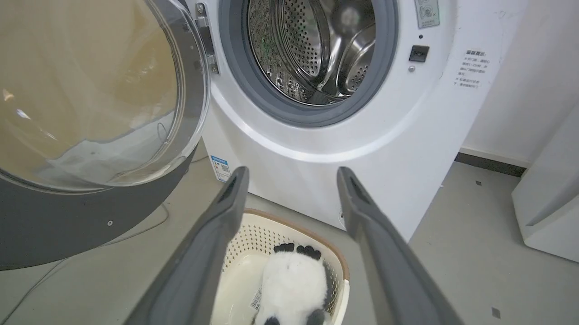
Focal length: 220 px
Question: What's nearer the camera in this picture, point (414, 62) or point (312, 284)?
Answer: Point (414, 62)

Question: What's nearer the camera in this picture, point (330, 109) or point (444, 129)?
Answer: Point (444, 129)

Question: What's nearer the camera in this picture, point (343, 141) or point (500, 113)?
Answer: Point (343, 141)

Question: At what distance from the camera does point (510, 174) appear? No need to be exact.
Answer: 779 mm

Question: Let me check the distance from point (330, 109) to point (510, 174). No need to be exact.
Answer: 817 mm

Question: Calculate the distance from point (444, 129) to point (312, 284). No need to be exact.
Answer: 346 mm

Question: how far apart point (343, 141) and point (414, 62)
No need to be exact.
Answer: 186 mm

